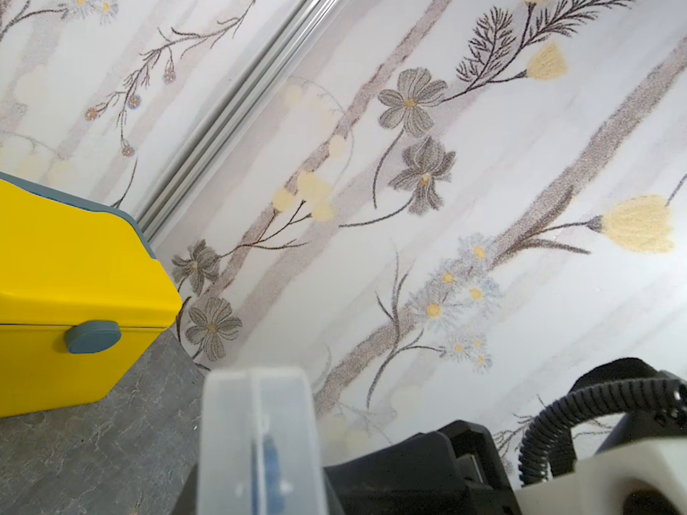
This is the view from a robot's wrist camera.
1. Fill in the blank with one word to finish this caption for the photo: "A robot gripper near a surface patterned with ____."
Flowers
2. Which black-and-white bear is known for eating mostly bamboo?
The giant panda
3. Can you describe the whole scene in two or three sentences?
A yellow object with grey-blue trim sits at the left on a dark grey surface, beside a pale surface printed with flowers and branches. In the foreground, a translucent piece with something blue inside is near black gripper parts, with a ribbed black cable to the right.
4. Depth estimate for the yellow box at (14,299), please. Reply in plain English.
It's about 23.9 cm away.
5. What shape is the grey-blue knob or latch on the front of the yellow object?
Roughly oval
